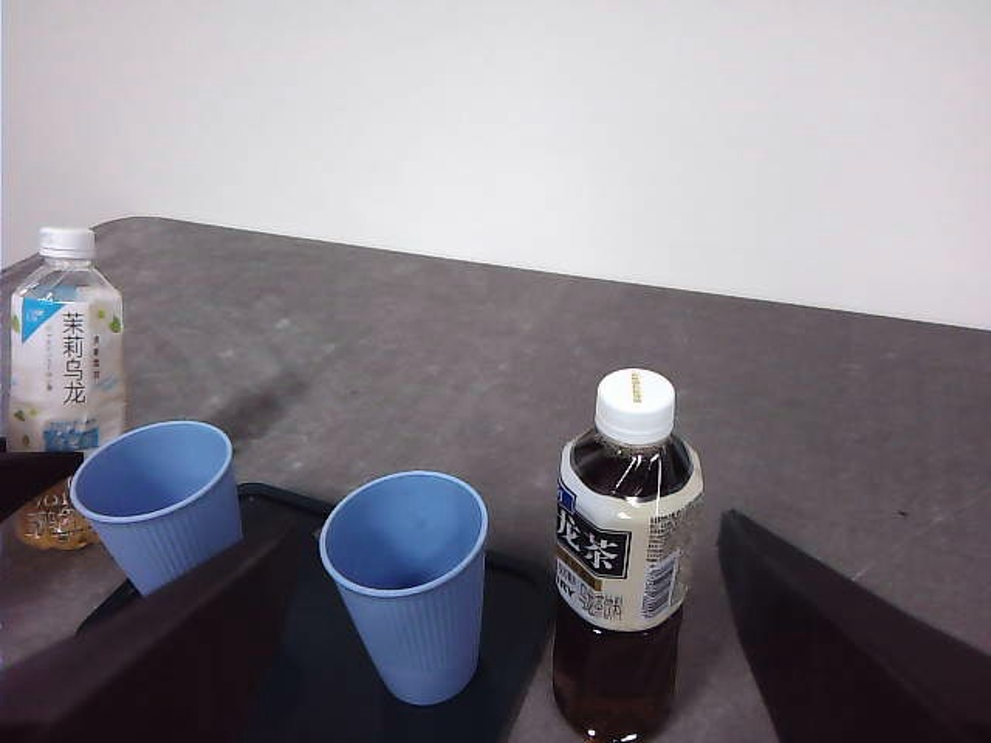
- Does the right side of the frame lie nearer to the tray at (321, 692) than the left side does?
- No
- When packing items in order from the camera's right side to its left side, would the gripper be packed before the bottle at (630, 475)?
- No
